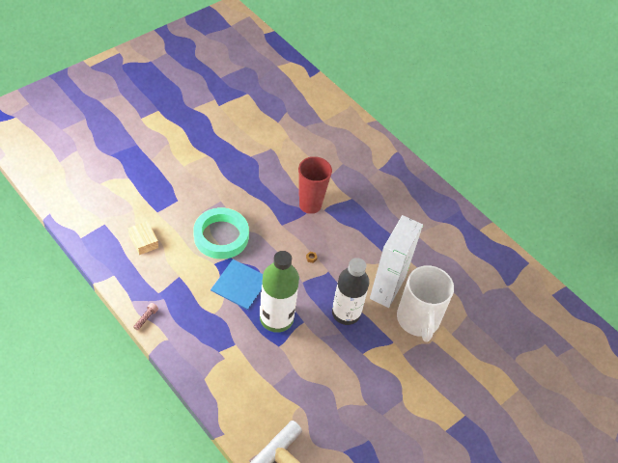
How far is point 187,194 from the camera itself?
164.3 cm

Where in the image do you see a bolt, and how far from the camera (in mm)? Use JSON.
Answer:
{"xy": [146, 315], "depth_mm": 1452}

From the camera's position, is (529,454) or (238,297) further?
(238,297)

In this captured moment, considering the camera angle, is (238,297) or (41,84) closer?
(238,297)

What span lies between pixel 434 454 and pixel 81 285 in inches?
51.13

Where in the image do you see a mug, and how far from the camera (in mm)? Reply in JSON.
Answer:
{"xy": [428, 290], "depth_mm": 1509}

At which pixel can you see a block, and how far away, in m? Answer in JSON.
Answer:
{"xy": [143, 237], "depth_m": 1.541}

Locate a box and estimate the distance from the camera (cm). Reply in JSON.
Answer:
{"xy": [395, 260], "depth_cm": 140.6}

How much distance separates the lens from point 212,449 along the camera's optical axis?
6.729 ft

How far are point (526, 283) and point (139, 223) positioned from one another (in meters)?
0.77

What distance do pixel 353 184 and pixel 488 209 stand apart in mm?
1026

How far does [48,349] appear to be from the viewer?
2.18 m

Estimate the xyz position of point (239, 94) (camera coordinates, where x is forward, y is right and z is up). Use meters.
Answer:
(1.827, -0.156, 0.312)

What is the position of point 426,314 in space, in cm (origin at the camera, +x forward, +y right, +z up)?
(142.9, 20.8, -14.8)

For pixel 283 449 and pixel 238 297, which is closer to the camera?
pixel 283 449

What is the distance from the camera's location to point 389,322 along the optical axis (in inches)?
59.17

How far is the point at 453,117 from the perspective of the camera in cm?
283.9

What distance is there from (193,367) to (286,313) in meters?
0.19

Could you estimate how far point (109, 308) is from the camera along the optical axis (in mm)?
1489

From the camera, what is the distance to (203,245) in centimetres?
154.2

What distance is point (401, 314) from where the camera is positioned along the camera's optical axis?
1.48m
